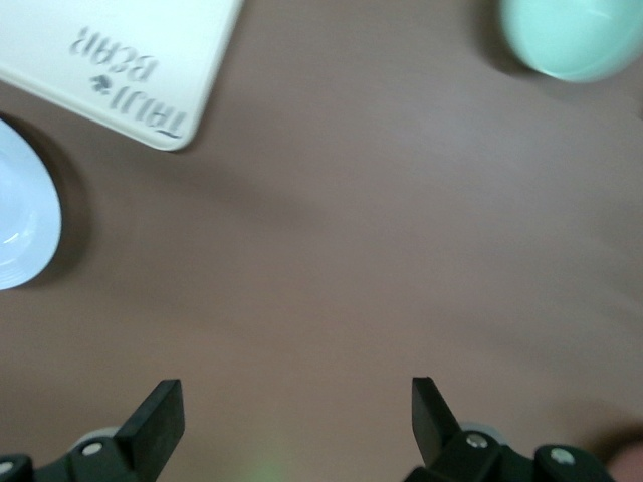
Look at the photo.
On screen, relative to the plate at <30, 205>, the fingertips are lower.
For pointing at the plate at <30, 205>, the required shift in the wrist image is up.
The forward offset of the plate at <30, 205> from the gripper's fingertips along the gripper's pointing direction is 291mm.
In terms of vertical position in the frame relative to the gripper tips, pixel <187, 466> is further down.
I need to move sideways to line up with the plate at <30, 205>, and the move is 323mm left.
